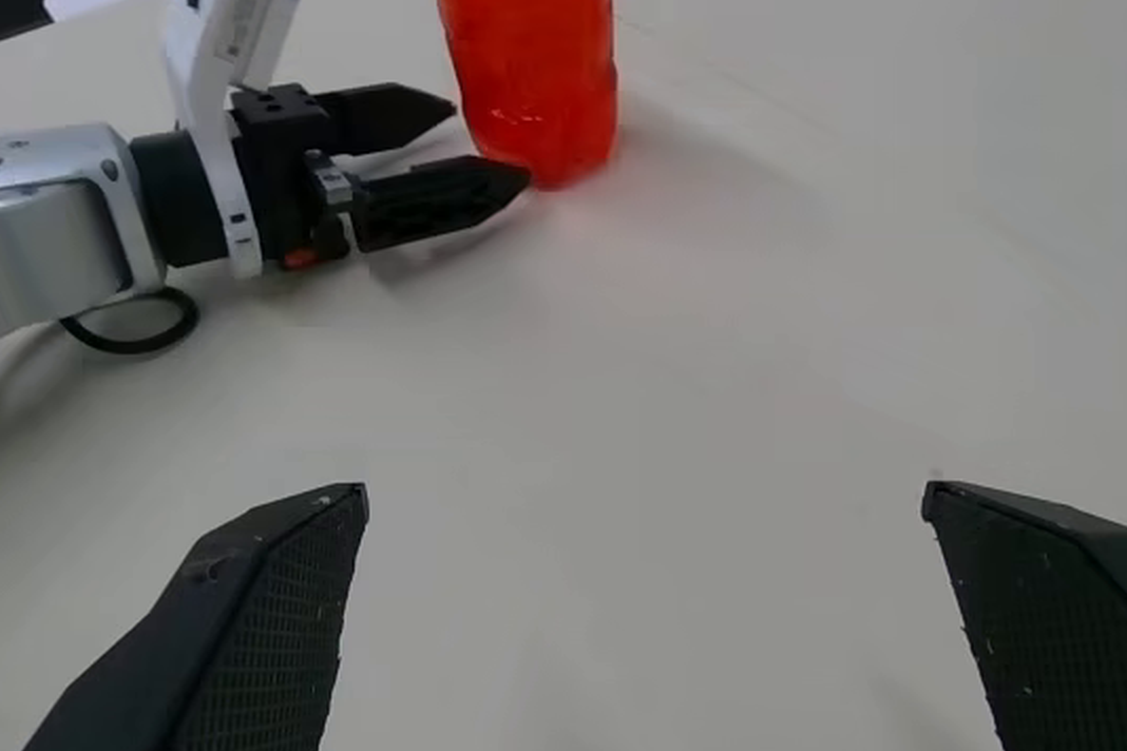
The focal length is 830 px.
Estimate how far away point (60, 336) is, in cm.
34.3
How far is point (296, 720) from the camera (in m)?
0.078
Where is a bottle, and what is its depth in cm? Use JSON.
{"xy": [526, 41], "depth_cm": 32.2}
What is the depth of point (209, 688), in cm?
6.2
